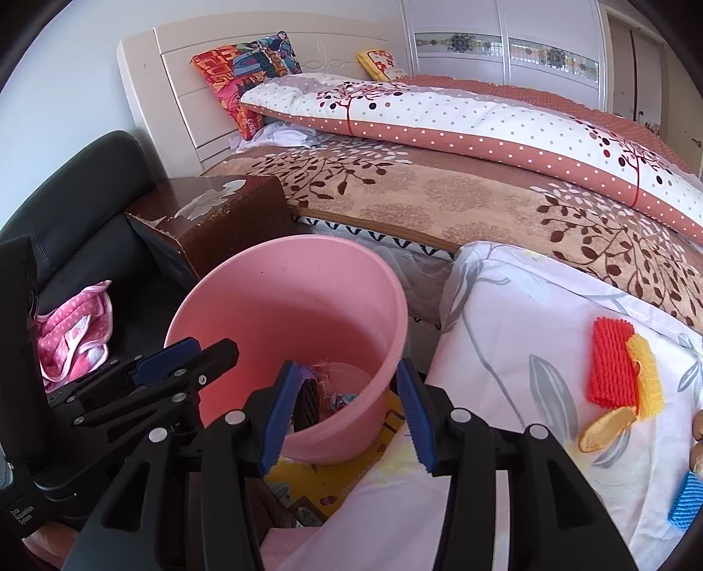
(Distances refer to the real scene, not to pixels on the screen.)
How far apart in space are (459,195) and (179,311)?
0.385 meters

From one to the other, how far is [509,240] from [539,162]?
0.231m

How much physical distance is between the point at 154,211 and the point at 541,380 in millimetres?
627

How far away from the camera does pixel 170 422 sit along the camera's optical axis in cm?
7.6

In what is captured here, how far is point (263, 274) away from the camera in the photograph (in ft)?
1.008

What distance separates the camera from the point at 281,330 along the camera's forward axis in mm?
357

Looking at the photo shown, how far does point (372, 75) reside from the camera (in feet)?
3.718

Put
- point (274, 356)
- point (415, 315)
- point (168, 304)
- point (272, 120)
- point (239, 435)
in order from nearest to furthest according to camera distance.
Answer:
point (239, 435) → point (274, 356) → point (415, 315) → point (168, 304) → point (272, 120)

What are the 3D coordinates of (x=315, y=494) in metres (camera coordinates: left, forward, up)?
(0.046, 0.297, -0.267)

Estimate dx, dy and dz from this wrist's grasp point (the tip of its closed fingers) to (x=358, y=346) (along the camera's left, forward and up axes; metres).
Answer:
(-0.012, 0.238, -0.029)

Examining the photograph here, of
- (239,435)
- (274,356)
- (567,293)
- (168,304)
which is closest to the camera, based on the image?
(239,435)

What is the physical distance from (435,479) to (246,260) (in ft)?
0.908

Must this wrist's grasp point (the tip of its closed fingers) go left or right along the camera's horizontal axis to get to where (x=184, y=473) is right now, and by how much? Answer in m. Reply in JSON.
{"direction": "left", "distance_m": 0.051}

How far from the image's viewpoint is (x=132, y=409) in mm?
81

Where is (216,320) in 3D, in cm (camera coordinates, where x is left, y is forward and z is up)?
(14.8, 27.6, -2.5)

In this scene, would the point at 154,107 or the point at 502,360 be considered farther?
the point at 154,107

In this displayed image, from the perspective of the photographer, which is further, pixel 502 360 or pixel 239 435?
pixel 502 360

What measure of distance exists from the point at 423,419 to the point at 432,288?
13.19 inches

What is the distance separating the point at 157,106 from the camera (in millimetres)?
501

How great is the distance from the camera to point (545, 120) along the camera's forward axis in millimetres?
306

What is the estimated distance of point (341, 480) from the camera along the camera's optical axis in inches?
12.12

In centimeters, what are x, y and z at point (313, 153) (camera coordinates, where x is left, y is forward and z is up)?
(8.3, 55.6, 33.4)

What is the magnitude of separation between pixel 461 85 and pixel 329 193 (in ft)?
3.746

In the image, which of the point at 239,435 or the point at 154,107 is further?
the point at 154,107

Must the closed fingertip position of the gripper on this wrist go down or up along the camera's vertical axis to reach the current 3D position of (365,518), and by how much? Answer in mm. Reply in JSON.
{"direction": "down", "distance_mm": 99}

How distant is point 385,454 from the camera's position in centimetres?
15.7

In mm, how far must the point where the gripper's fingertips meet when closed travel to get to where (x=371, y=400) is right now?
39
